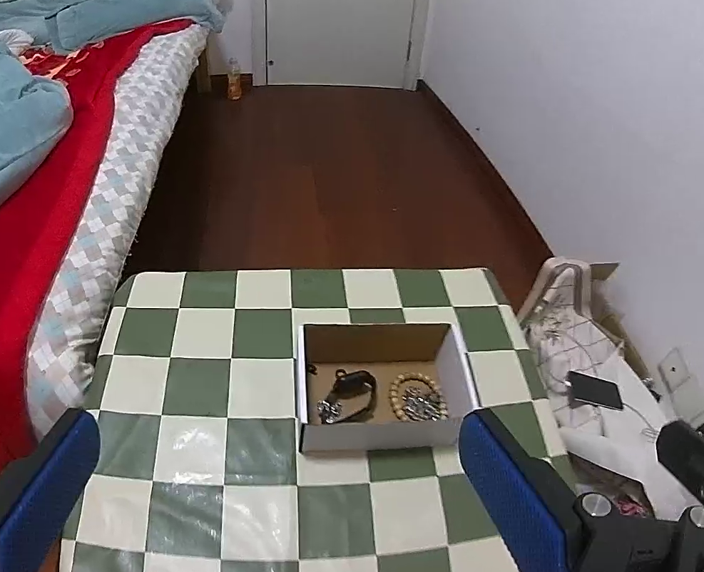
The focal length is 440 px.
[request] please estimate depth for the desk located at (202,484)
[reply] 403 mm
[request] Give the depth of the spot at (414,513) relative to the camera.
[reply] 415 mm
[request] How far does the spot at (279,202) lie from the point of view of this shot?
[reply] 1492 mm
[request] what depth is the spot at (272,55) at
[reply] 2129 mm
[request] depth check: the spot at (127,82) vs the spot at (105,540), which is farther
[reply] The spot at (127,82)
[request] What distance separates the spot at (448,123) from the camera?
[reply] 2083 mm
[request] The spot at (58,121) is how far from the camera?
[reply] 726 mm
